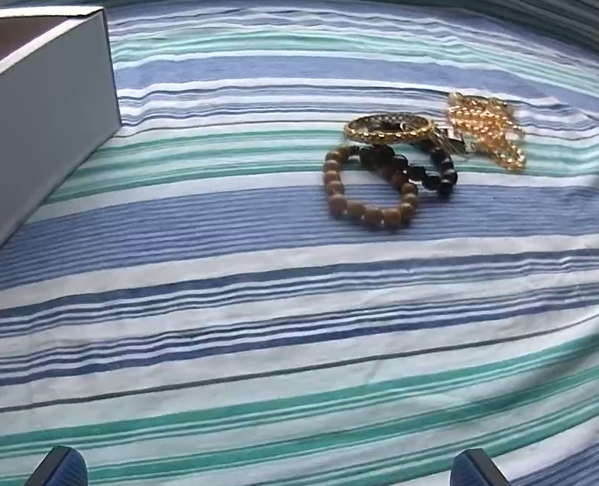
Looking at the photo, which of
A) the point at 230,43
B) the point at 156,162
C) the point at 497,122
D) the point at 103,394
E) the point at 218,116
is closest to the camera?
the point at 103,394

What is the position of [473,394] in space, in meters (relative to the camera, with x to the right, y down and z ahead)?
(0.088, 0.072, 0.206)

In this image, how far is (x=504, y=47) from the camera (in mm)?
559

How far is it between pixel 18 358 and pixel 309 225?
0.179 meters

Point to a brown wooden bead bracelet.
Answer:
(370, 185)

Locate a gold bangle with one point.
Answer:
[390,126]

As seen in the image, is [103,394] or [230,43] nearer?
[103,394]

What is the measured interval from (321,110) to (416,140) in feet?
0.294

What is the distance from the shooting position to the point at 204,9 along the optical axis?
510mm

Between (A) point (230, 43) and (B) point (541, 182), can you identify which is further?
(A) point (230, 43)

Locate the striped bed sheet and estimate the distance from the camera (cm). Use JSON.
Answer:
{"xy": [270, 353], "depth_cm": 21.1}

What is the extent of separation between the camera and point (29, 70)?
0.702ft

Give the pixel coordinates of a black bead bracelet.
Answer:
[425,165]

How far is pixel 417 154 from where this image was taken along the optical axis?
0.338 meters

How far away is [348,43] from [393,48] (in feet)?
0.169

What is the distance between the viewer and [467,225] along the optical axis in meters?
0.290

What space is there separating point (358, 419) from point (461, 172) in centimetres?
21.5

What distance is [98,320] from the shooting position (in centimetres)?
21.2

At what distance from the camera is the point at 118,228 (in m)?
0.254

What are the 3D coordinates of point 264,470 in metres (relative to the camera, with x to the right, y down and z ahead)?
(-0.014, 0.094, 0.173)

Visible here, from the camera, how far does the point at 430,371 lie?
0.213m

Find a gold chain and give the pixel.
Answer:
(488, 130)
